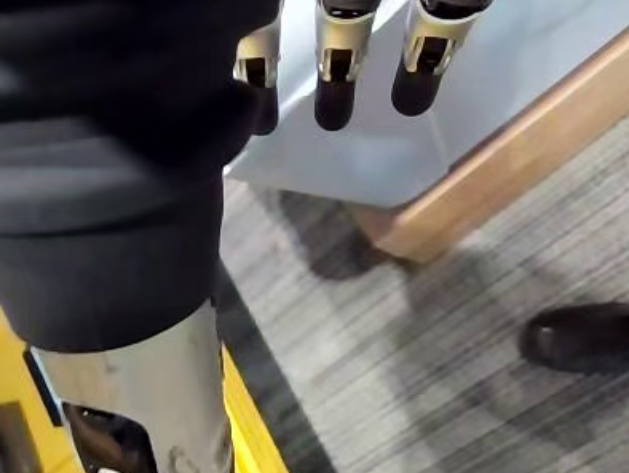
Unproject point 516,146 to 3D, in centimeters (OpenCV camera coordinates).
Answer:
(19.4, -8.8, 49.4)

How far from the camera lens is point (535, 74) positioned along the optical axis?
0.387 metres

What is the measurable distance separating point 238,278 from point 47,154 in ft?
2.402

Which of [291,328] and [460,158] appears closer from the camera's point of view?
[460,158]

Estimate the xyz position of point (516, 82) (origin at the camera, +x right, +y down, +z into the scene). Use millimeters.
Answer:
(149, -115, 379)

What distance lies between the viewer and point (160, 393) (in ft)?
0.226

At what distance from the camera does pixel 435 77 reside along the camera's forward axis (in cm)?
14.9

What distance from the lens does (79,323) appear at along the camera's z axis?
60 millimetres

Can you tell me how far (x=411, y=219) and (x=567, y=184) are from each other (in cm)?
22.6

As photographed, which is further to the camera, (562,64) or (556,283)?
(556,283)

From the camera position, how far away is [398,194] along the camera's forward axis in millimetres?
436

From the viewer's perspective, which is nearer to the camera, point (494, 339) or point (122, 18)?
point (122, 18)

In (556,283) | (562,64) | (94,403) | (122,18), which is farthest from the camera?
(556,283)

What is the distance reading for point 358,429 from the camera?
65.8 centimetres

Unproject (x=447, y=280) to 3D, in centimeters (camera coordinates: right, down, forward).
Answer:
(16.7, 5.5, 63.5)

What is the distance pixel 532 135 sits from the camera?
492mm

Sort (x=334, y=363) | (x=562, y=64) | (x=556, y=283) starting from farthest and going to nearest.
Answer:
(x=334, y=363)
(x=556, y=283)
(x=562, y=64)

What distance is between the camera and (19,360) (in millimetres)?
635

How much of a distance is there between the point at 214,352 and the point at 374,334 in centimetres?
60.4

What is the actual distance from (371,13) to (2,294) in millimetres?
114

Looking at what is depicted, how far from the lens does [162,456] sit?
74mm

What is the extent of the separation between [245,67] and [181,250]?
0.298 ft

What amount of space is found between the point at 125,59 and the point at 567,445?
639 mm
